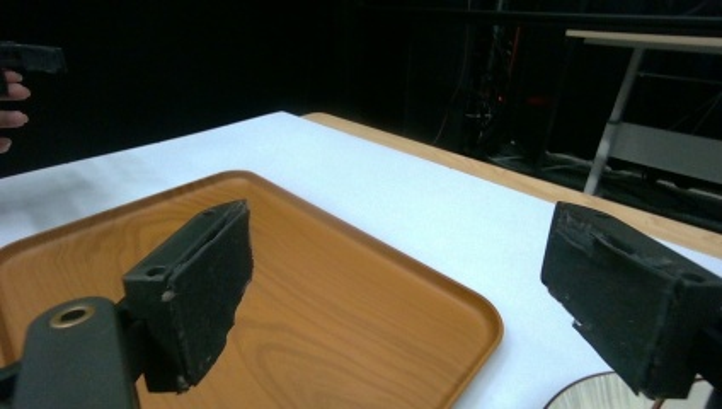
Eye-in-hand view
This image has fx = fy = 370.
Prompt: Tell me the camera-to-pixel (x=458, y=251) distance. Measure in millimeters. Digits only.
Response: 356

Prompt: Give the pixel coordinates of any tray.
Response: (x=341, y=282)

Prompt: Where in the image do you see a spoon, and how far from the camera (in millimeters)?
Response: Not in frame

